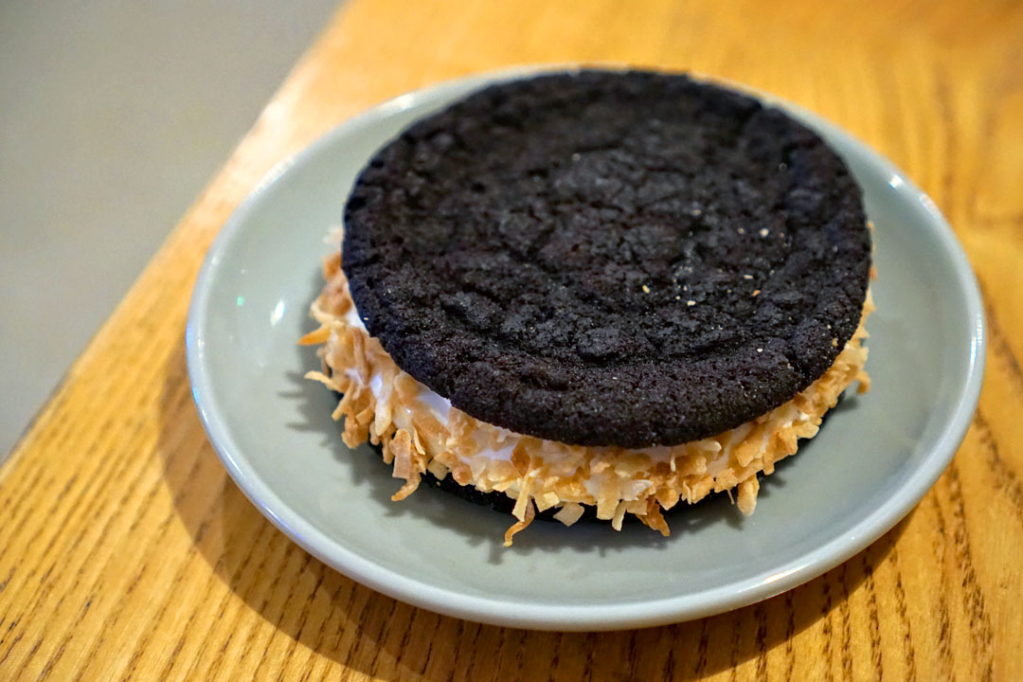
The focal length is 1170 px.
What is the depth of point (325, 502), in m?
0.234
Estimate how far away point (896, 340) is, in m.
0.262
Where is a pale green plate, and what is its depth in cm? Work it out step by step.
Position in the image: (580, 554)
Endpoints: (200, 401), (955, 444)
Apparent size = sqrt((955 - 200)**2 + (444 - 401)**2) = 756 px
True size ~ 15.3 cm
Depth = focal length * true size / apparent size = 1170 * 15.3 / 756 = 23.7 cm
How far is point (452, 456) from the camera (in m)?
0.230
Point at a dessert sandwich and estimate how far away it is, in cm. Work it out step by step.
Position in the image: (597, 296)
Endpoints: (302, 341), (870, 259)
Apparent size = sqrt((870 - 302)**2 + (341 - 259)**2) = 574 px
True size ~ 11.8 cm
Depth = focal length * true size / apparent size = 1170 * 11.8 / 574 = 24.1 cm
